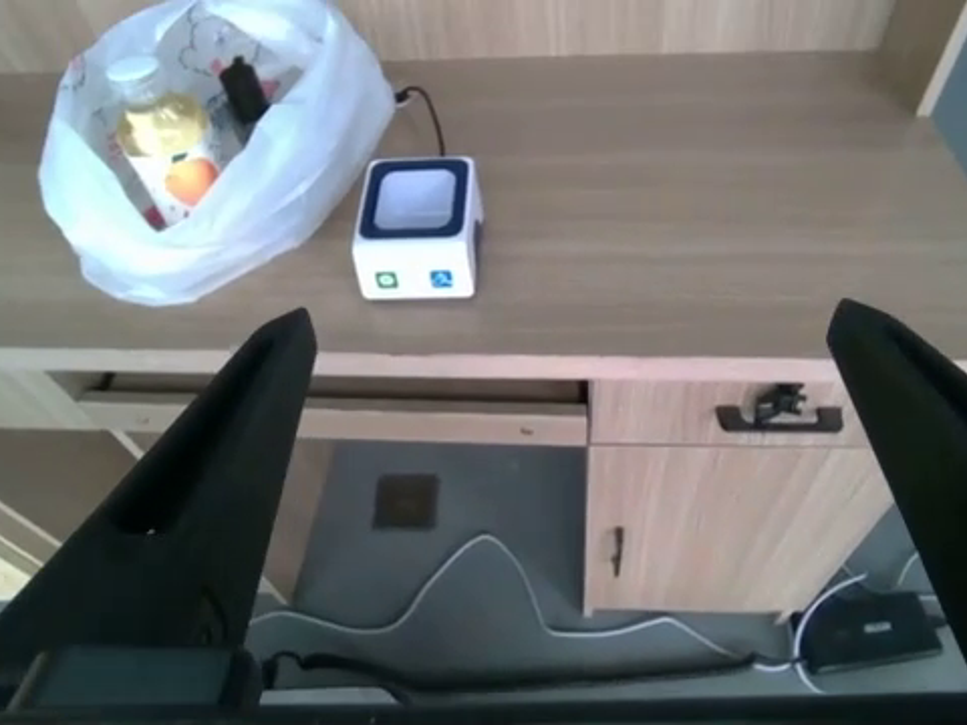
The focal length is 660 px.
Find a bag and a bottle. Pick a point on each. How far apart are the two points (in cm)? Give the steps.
Bag: at (281, 188), depth: about 53.5 cm
Bottle: at (168, 139), depth: about 49.6 cm
Offset across the image: about 7.7 cm
Depth offset = 53.5 - 49.6 = 3.9 cm
Distance = sqrt(offset across the image^2 + depth offset^2) = sqrt(7.7^2 + 3.9^2) = 8.6 cm
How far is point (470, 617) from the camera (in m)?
1.05
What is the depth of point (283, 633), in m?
1.05
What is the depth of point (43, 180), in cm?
51.3
